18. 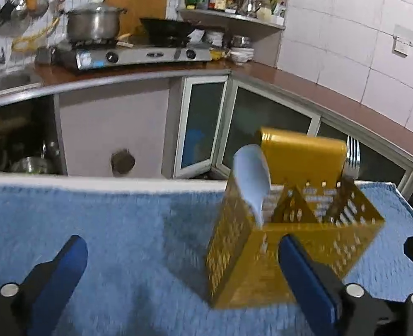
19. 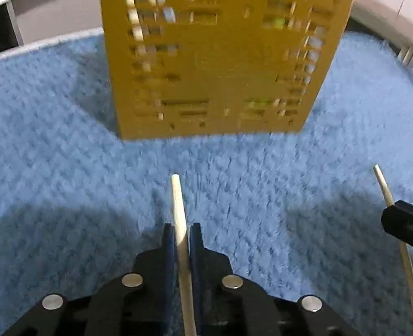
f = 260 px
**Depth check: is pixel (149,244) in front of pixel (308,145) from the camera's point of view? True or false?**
true

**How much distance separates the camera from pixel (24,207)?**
approximately 14.0cm

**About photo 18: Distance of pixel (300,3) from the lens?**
approximately 140.0cm

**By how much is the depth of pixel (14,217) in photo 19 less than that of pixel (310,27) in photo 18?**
128.9cm

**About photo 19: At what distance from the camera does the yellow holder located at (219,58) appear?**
approximately 14.3cm

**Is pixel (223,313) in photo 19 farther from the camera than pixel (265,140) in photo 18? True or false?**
false

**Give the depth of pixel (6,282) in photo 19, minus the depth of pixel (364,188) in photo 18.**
-39.1cm

